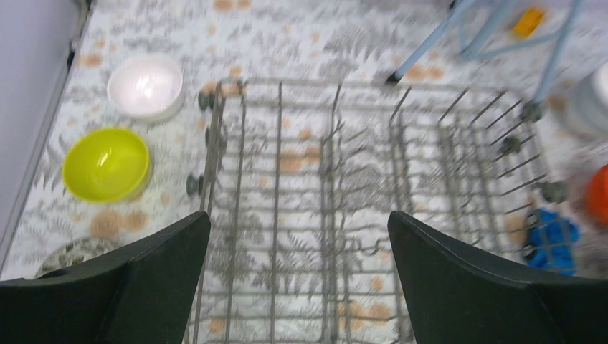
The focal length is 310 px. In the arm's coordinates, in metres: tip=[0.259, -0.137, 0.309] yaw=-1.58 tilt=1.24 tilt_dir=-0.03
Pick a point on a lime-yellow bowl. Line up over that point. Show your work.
Lime-yellow bowl: pixel (106, 172)
Going straight down, the gripper lands at: (289, 265)
Offset right in the picture ≈ -0.274 m
Offset up in the picture ≈ 0.127 m
Picture right, in the arm's axes = (cos(yaw), sin(yaw)) = (cos(-1.58), sin(-1.58)) = (-0.009, -1.000)
Picture up, in the arm's axes = (-sin(yaw), cos(yaw)) = (1.000, -0.009)
Move = offset right × picture right + offset up × picture up = -0.274 × (-0.009, -1.000) + 0.127 × (1.000, -0.009) = (0.129, 0.273) m
Target = tip + move = (0.259, -0.137) + (0.129, 0.273) = (0.388, 0.136) m
Length of the move = √(0.129² + 0.273²) = 0.302 m
Lined up already (within 0.02 m)? 0.302 ≥ 0.02, so no
